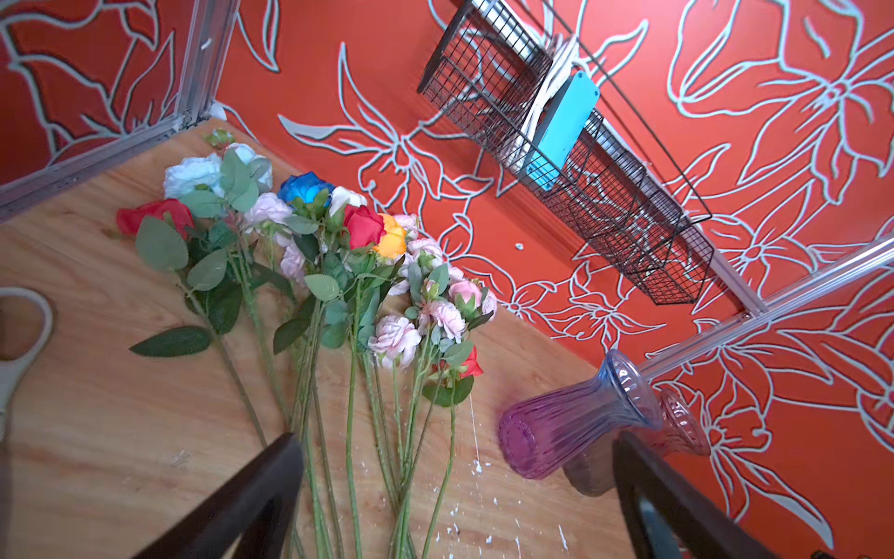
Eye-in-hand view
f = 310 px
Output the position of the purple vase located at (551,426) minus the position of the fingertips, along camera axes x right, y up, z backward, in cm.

(13.7, -15.1, -33.9)

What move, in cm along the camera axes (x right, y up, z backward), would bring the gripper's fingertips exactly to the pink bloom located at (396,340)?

(-7.4, -3.6, -31.8)

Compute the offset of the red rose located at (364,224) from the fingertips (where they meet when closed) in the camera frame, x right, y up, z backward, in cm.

(-10.9, 10.4, -29.3)

